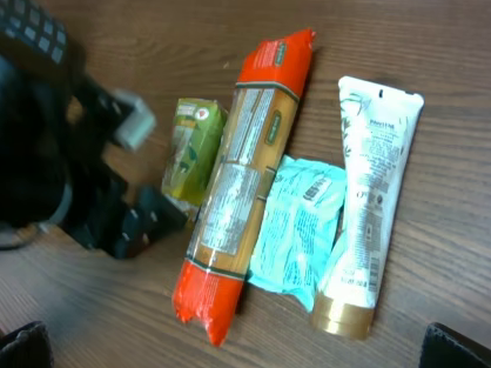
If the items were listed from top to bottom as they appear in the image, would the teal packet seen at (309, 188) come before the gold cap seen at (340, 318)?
yes

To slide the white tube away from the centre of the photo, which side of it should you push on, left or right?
left

